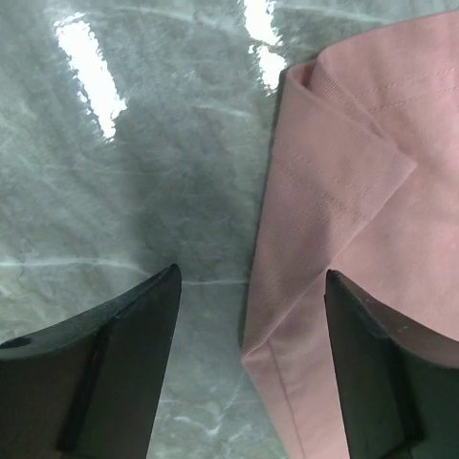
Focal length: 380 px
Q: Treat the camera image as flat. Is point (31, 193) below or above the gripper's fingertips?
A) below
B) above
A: B
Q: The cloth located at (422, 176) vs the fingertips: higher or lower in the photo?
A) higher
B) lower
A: A
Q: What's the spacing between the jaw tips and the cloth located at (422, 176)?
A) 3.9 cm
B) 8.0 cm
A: B
